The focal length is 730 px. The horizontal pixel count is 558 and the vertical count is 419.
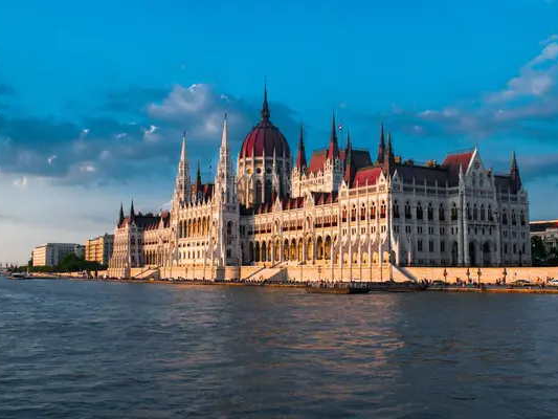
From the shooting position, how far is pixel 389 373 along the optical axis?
3212 centimetres

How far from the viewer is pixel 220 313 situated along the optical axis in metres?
66.0

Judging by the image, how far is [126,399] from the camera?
2738 centimetres

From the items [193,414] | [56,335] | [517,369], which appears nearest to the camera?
[193,414]

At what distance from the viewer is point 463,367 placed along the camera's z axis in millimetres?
33726

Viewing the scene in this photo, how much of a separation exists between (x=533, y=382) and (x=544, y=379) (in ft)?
3.12

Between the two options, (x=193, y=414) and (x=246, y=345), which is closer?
(x=193, y=414)

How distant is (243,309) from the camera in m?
71.1

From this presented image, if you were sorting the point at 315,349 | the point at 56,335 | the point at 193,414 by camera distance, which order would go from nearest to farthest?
the point at 193,414
the point at 315,349
the point at 56,335

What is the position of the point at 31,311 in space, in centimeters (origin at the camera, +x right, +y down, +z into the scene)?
(-2490, 1029, 7372)

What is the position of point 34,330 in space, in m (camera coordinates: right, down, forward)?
(-17.69, 8.74, 52.83)

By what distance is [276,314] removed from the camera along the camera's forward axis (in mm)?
63064

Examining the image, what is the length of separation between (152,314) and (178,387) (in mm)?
37202

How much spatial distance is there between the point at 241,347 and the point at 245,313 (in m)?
24.3

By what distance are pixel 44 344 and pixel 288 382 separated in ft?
66.5

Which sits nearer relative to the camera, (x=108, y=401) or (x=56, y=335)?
(x=108, y=401)

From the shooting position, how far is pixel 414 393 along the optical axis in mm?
28185

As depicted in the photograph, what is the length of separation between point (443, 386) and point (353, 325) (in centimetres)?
2311

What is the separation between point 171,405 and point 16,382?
8.79 meters

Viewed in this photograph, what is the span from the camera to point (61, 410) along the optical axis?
84.7 feet

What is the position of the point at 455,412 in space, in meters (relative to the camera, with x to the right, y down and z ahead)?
(6.11, 6.99, 25.15)

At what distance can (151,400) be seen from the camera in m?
27.1

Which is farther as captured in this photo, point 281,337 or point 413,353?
point 281,337
